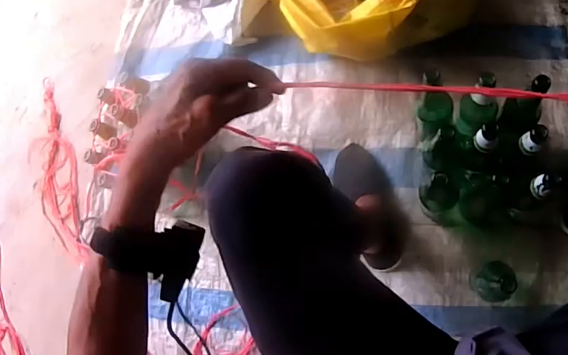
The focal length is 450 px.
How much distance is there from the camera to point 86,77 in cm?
123.7

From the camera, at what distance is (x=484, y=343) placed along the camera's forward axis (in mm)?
426

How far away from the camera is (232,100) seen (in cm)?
36.6

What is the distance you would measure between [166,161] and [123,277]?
0.331ft

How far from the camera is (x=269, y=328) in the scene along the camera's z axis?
17.64 inches

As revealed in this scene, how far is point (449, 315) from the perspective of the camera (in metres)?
0.776

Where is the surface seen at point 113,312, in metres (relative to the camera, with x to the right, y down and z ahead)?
(-0.141, 0.106, 0.330)

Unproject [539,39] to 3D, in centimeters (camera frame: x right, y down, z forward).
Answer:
(55.3, -31.7, 83.5)

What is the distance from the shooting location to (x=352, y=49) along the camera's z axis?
79.0 centimetres

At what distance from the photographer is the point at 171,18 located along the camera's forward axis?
46.23 inches

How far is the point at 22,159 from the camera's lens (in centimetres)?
126.5

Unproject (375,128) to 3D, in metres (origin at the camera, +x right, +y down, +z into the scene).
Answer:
(0.187, -0.102, 0.906)

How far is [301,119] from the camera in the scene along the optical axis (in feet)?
3.142
